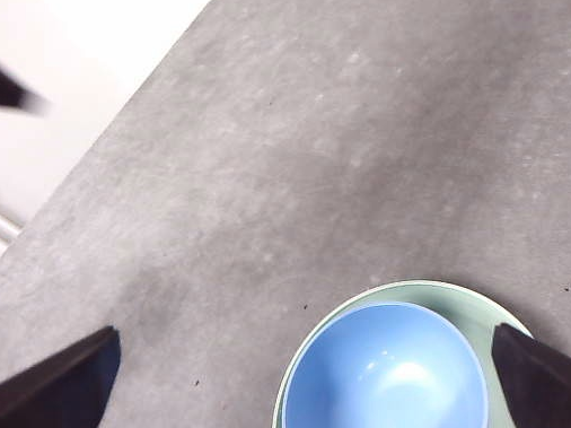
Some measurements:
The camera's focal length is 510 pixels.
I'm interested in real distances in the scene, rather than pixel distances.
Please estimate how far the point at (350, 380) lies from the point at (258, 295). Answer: My estimate is 14.1 centimeters.
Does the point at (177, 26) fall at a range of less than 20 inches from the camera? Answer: Nope
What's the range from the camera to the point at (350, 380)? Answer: The camera is 38.3 centimeters from the point at (350, 380).
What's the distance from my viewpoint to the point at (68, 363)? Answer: I'd say 10.3 centimeters.
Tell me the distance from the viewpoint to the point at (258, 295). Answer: 49.3 centimeters from the camera.
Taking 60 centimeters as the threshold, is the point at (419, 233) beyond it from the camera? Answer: Nope
